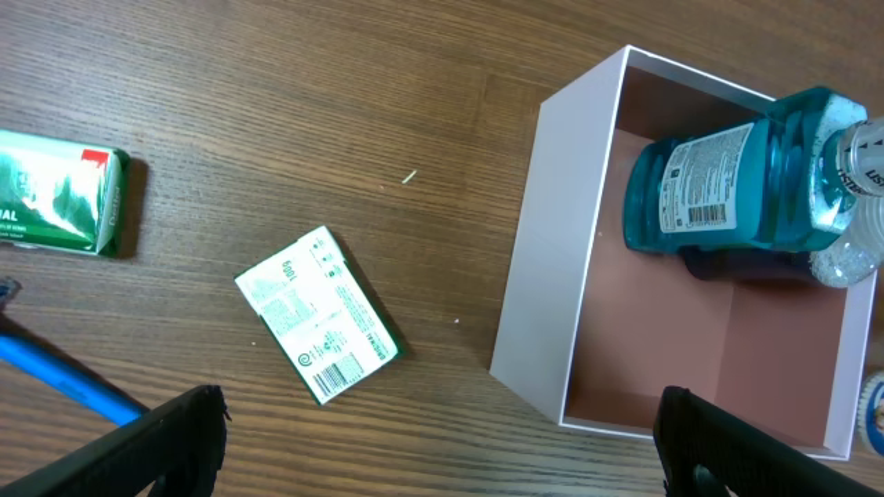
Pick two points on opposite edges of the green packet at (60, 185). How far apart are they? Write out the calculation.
Real size ≈ 5.3 cm
Endpoints: (52, 248), (66, 141)
Apparent size = √((66 − 52)² + (248 − 141)²) = 108 px
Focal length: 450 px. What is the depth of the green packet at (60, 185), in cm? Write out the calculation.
Distance from the camera = focal length × real size ÷ apparent size = 450 × 5.3 ÷ 108 = 22.1 cm
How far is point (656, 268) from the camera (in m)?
0.331
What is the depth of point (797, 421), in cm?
28.0
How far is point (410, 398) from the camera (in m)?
0.287
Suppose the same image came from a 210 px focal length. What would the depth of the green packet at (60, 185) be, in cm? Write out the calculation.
Distance from the camera = focal length × real size ÷ apparent size = 210 × 5.3 ÷ 108 = 10.3 cm
